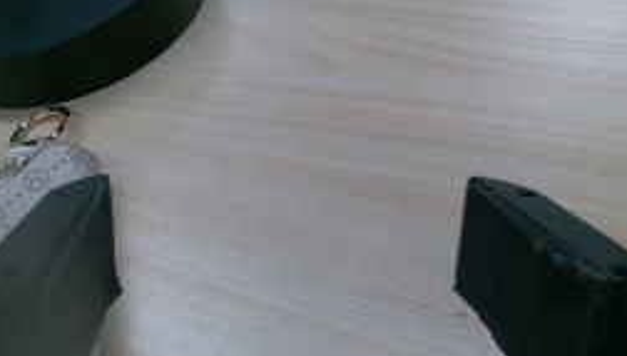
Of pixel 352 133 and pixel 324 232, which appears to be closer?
pixel 324 232

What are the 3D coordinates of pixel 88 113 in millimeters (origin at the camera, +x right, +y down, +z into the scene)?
(-97, -28, 221)

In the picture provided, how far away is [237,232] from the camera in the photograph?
0.183m

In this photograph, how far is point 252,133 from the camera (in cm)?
20.7

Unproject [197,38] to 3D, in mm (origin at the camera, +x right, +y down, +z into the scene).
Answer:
(-53, -64, 243)

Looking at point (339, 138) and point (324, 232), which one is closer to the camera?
point (324, 232)

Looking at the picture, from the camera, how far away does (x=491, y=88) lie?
0.211 meters

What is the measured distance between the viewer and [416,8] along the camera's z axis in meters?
0.241

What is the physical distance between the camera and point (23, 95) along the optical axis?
0.721ft

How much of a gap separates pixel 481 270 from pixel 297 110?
4.93 inches

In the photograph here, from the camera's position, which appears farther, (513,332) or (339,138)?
(339,138)

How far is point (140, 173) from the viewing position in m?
0.200

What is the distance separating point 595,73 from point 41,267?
0.671ft

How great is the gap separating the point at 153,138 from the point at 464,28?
134 mm

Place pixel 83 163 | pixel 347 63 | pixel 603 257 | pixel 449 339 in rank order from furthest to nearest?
pixel 347 63 → pixel 83 163 → pixel 449 339 → pixel 603 257

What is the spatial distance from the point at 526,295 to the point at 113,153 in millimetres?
167

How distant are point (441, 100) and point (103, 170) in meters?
0.131

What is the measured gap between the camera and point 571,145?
19.3cm

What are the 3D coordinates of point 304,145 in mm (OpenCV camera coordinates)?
(-4, -12, 202)

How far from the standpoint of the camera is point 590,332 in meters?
0.073

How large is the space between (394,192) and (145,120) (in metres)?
0.104

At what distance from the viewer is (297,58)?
230mm

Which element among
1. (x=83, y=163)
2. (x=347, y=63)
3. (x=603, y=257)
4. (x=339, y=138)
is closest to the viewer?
(x=603, y=257)
